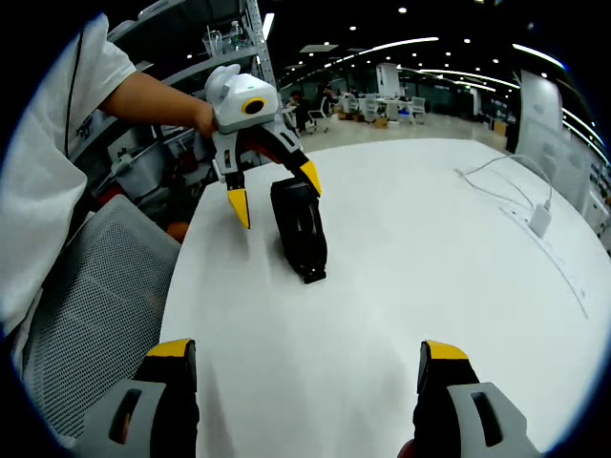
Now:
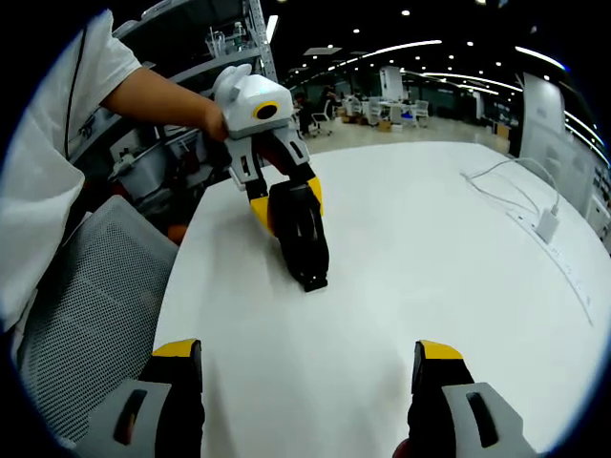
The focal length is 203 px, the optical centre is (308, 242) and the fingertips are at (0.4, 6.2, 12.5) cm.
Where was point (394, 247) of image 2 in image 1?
[390, 242]
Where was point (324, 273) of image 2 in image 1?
[322, 265]
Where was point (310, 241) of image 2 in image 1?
[309, 235]
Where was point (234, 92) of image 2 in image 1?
[224, 89]
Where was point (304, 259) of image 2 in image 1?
[303, 251]
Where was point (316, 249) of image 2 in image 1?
[315, 242]
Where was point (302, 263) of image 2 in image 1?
[301, 255]
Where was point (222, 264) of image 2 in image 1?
[224, 260]
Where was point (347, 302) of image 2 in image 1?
[346, 295]
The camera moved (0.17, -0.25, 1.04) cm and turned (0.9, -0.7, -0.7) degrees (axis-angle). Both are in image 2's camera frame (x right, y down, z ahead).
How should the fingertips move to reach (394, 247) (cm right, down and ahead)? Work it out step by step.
Same point in image 1: (390, 242)
Lens distortion: small
Corrected for the turn = (390, 242) rotated by (-0.9, 0.7, 0.7) degrees = (393, 246)
Disparity in x = 393 - 394 = -1 px, too small to triangulate
Depth ≈ 22.0 cm
Right of the camera ≈ 10.0 cm
Down from the camera ≈ 0.6 cm
Offset = (right, down, depth) - fingertips = (10.0, 0.6, 22.0) - (0.4, 6.2, 12.5) = (9.6, -5.6, 9.5) cm
Is that point where the fingertips would close? no
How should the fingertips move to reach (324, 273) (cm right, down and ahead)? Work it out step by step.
Same point in image 1: (322, 265)
Lens distortion: small
Corrected for the turn = (322, 265) rotated by (-0.9, 0.7, 0.7) degrees = (324, 268)
Disparity in y = 268 - 273 = -5 px, too small to triangulate
Depth ≈ 19.5 cm
Right of the camera = (x - centre x) × depth / focal length = (324 - 308) × 19.5 / 203 = 1.5 cm
Down from the camera = (y - centre y) × depth / focal length = (273 - 242) × 19.5 / 203 = 3.0 cm
Offset = (right, down, depth) - fingertips = (1.5, 3.0, 19.5) - (0.4, 6.2, 12.5) = (1.1, -3.2, 7.0) cm
Is that point where the fingertips would close? no
